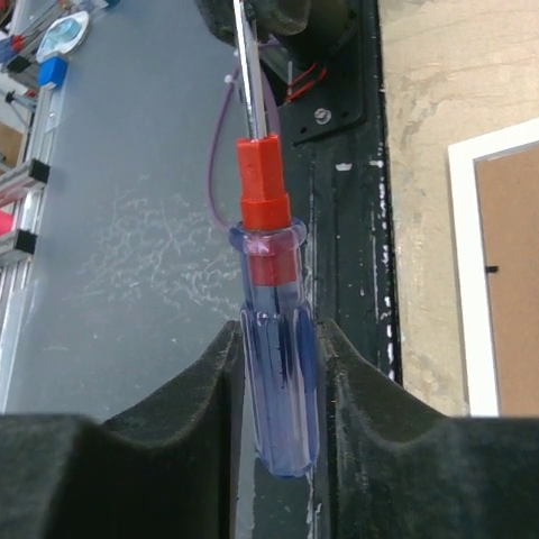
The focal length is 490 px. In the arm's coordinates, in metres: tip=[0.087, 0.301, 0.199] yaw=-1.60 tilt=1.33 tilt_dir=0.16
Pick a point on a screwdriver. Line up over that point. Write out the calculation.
Screwdriver: at (268, 235)
Going straight down, the gripper lands at: (470, 391)
Error right in the picture ~ 0.019 m (measured parallel to the ground, though from here the point appears left of the landing spot)
Error up in the picture ~ 0.015 m
Picture right, in the arm's axes = (cos(yaw), sin(yaw)) = (cos(-1.60), sin(-1.60)) = (-0.029, -1.000)
Picture up, in the arm's axes = (-sin(yaw), cos(yaw)) = (1.000, -0.029)
Move = error right * picture right + error up * picture up = 0.019 * (-0.029, -1.000) + 0.015 * (1.000, -0.029) = (0.014, -0.019) m
Goal = tip + move = (0.087, 0.301) + (0.014, -0.019) = (0.101, 0.282) m
Length of the move = sqrt(0.014**2 + (-0.019)**2) = 0.024 m
Already lined up (within 0.02 m)? 0.024 >= 0.02, so no
